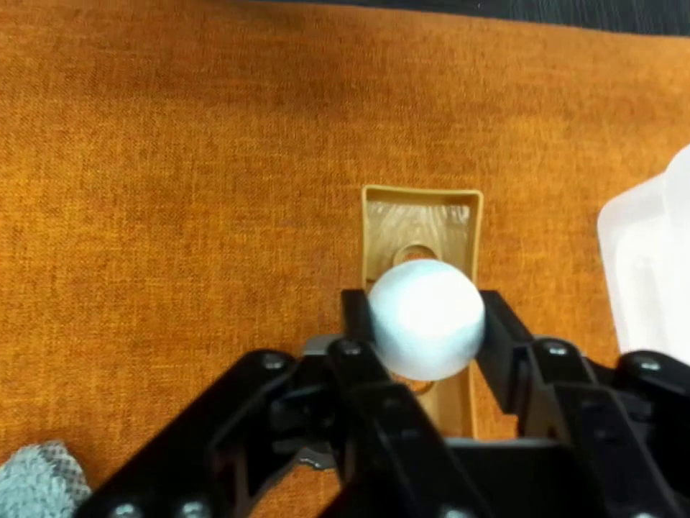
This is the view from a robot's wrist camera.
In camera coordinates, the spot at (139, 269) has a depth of 0.29 m.
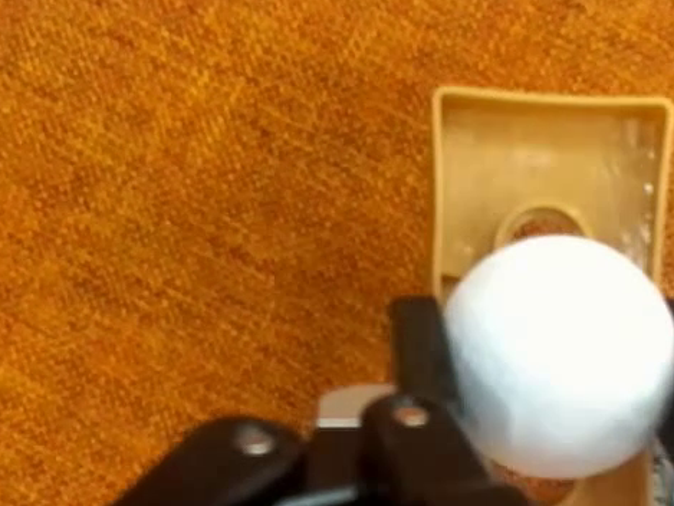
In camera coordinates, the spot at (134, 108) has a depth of 0.24 m.
